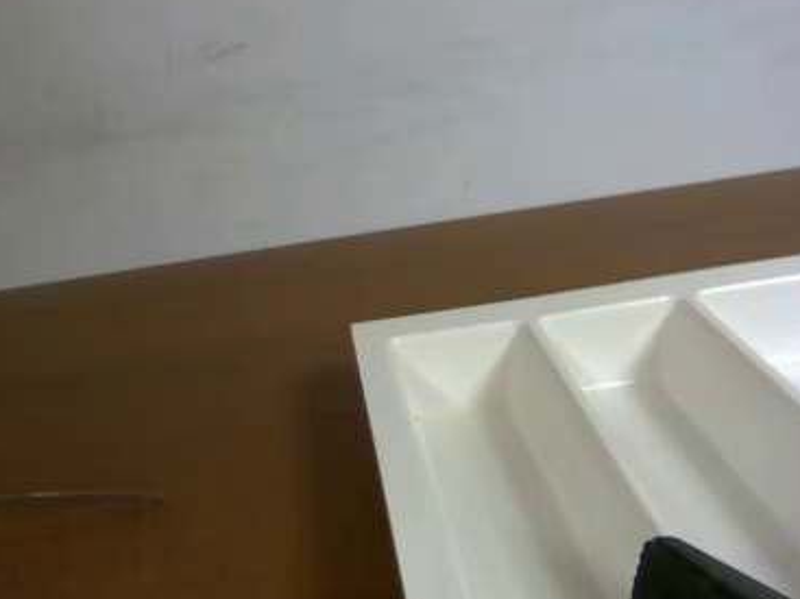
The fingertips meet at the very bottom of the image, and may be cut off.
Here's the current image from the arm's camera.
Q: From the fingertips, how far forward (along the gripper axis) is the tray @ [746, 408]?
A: That'd be 8.3 in.
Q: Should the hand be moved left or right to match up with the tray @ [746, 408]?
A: Right, as far as I can tell.
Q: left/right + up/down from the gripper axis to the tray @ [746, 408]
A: Go 8.2 in to the right and 4.2 in down.
